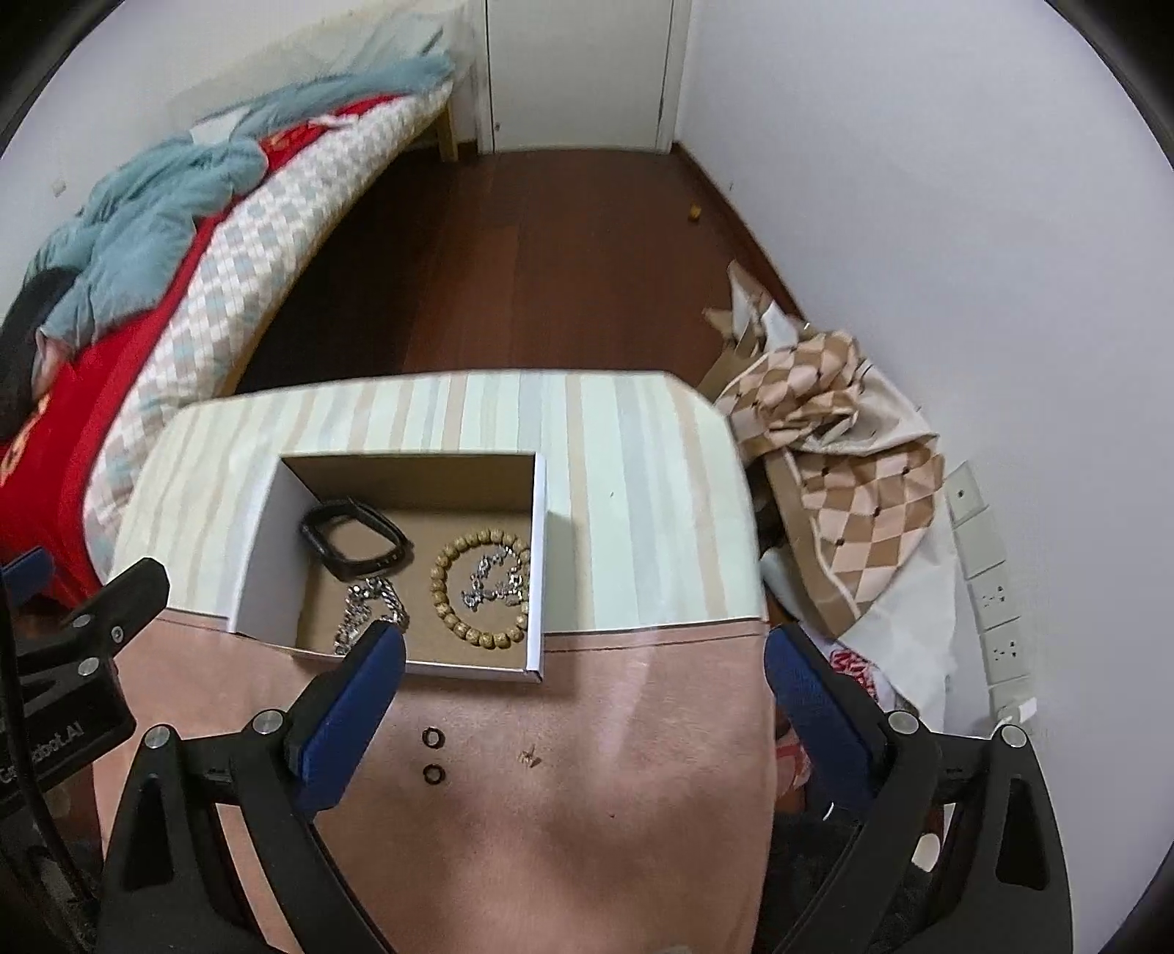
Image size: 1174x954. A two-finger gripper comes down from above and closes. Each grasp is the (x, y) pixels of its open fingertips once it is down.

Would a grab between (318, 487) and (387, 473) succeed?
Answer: No

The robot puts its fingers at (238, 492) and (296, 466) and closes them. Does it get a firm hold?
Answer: No

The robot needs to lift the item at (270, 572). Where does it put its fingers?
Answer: [[506, 528], [577, 514]]

